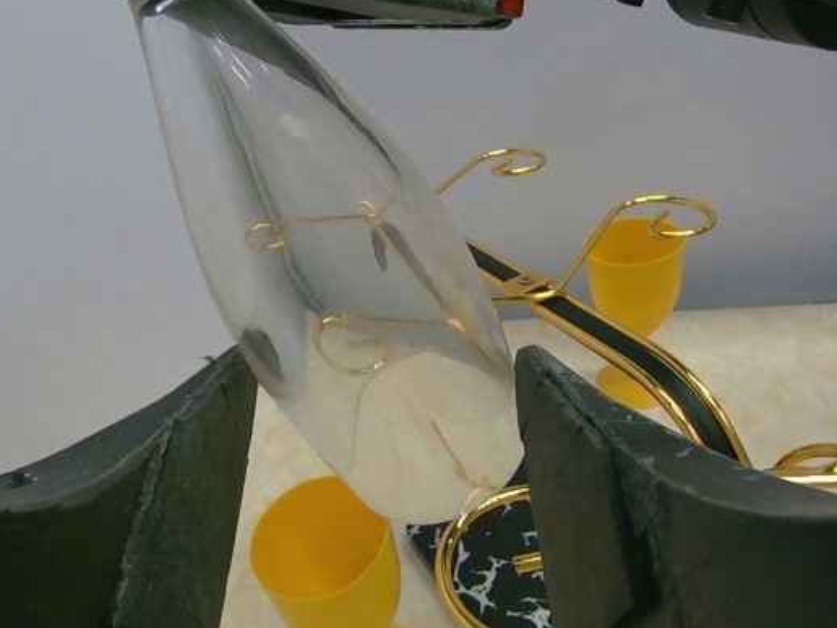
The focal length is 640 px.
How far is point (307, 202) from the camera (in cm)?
10.2
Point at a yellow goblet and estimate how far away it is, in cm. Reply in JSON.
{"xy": [326, 562], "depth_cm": 41.1}
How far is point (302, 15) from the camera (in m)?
0.121
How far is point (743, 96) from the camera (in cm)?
63.8
